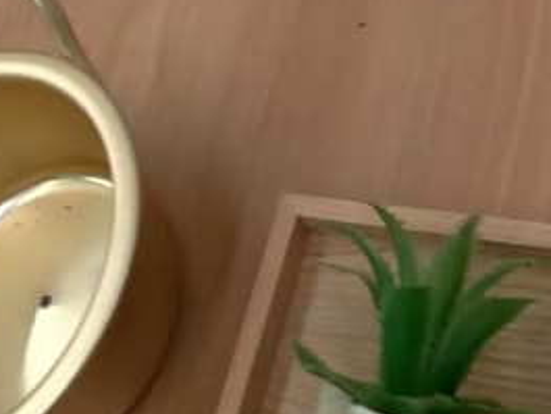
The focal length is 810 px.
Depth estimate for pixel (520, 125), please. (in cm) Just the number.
29.5
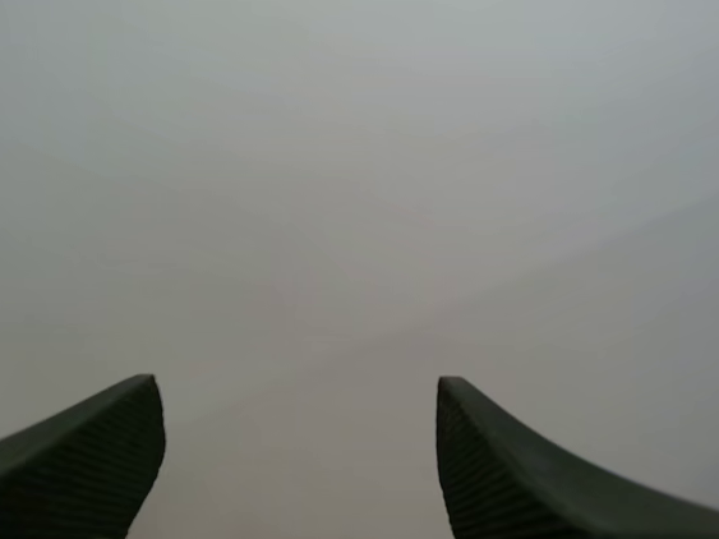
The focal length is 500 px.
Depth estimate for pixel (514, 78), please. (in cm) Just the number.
29.2
